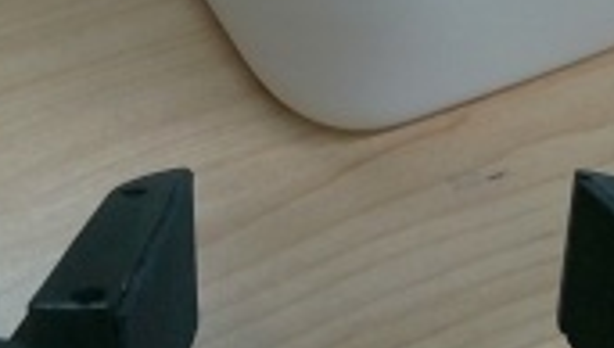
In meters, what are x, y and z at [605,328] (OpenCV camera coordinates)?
(0.035, 0.018, 0.092)

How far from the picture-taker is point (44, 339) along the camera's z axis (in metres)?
0.071

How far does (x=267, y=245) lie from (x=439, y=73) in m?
0.064

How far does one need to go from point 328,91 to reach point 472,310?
0.068 meters

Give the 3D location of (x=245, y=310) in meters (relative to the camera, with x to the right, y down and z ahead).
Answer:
(-0.015, 0.033, 0.190)

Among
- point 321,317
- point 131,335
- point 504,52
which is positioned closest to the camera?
point 131,335

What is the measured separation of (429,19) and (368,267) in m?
0.065

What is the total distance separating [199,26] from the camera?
232 mm

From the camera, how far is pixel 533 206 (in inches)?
8.77

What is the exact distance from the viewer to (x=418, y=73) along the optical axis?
20.3 cm

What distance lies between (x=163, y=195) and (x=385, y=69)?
11.4cm

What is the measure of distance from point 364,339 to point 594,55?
0.132 m

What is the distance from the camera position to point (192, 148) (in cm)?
21.1

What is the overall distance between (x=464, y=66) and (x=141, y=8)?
0.314 feet

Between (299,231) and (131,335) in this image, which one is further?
(299,231)

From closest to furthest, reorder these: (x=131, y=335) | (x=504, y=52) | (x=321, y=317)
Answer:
(x=131, y=335) < (x=321, y=317) < (x=504, y=52)

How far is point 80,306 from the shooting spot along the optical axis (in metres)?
0.070

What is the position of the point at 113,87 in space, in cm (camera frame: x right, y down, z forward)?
(-5.3, -2.4, 21.5)

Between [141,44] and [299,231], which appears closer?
[299,231]

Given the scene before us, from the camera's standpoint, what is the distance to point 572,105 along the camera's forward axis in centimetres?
24.5

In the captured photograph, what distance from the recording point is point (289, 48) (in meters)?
0.197

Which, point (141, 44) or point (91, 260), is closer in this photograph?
point (91, 260)

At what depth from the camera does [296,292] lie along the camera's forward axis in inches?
7.68
